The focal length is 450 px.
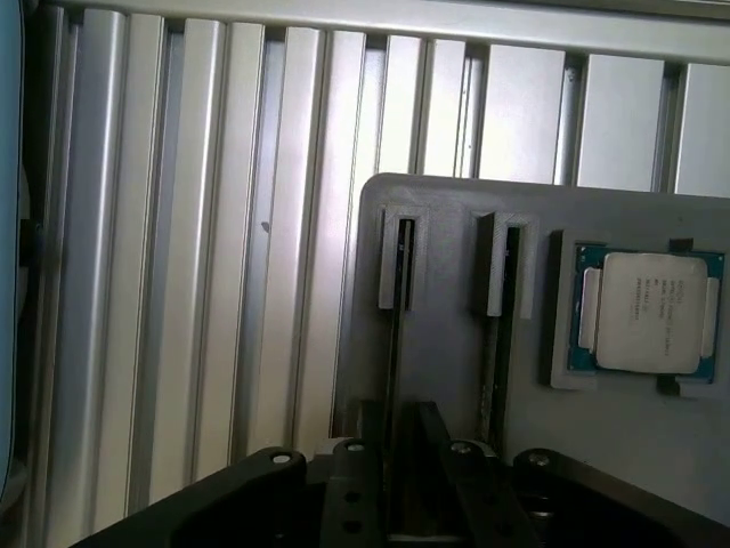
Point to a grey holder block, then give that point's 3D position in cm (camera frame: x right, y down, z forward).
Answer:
[456,212], at (3.5, -2.5, 17.1)

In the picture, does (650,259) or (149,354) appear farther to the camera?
(149,354)

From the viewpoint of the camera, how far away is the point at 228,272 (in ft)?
0.604

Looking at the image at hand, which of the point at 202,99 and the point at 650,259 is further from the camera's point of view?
the point at 202,99

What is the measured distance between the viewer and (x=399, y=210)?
0.154 meters

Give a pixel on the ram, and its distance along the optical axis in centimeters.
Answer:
[402, 285], 15.3 centimeters

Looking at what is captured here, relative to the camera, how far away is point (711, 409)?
172 mm

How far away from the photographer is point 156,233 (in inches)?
7.26

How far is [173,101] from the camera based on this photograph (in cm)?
18.4

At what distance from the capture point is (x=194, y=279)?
18.3 centimetres

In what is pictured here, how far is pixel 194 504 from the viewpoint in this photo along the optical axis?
82mm

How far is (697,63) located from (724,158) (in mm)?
40

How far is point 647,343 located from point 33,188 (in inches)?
9.58

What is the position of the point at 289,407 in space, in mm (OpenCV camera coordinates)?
(-31, 53, 185)

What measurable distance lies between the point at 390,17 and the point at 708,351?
0.175m

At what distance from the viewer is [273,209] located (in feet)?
0.601

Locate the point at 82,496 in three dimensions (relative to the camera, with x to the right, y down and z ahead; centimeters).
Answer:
(-11.6, 9.0, 18.4)

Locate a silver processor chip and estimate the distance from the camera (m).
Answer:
(645, 311), 0.158 m

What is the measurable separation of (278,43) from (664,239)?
17.1 centimetres
